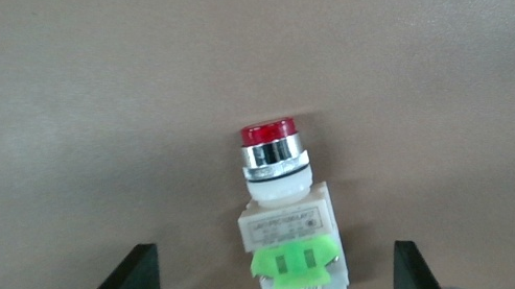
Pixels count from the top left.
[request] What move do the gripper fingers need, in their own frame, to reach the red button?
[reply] Left: 7 mm, up: 48 mm and forward: 5 mm
